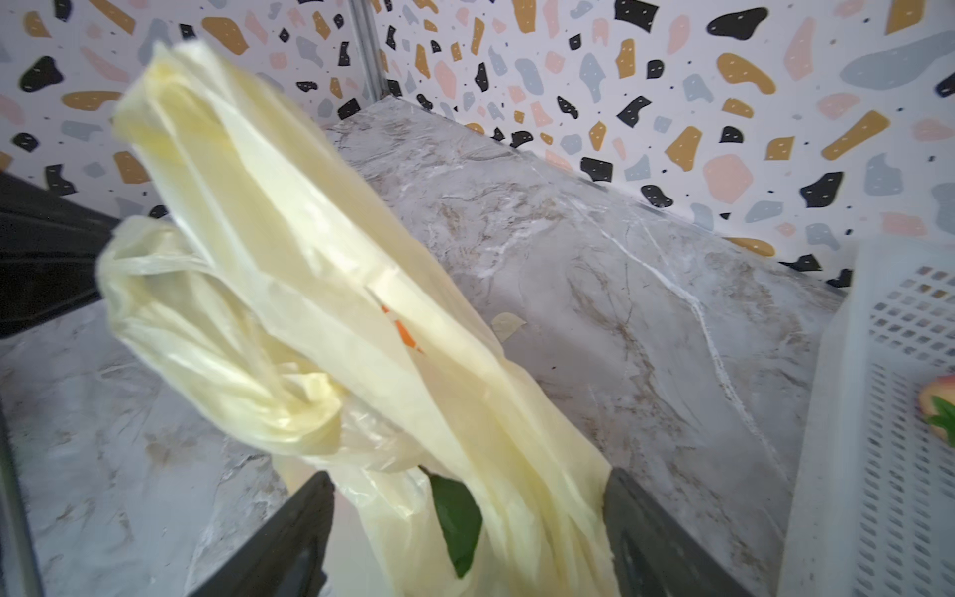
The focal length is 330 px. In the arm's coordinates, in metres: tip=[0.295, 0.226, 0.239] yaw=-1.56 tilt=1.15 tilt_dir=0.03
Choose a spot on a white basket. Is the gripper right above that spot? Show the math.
White basket: at (863, 467)
Where the gripper would land: (467, 486)
Offset right in the picture ≈ 0.225 m
Offset up in the picture ≈ 0.028 m
Picture right, in the arm's axes = (cos(yaw), sin(yaw)) = (cos(-1.56), sin(-1.56)) = (0.011, -1.000)
Picture up, in the arm's axes = (-sin(yaw), cos(yaw)) = (1.000, 0.011)
Move = offset right × picture right + offset up × picture up = 0.225 × (0.011, -1.000) + 0.028 × (1.000, 0.011) = (0.030, -0.225) m
Target = tip + move = (0.295, 0.226) + (0.030, -0.225) = (0.325, 0.001) m
Length of the move = √(0.030² + (-0.225)²) = 0.227 m
Lined up (within 0.02 m)? 0.227 ≥ 0.02, so no
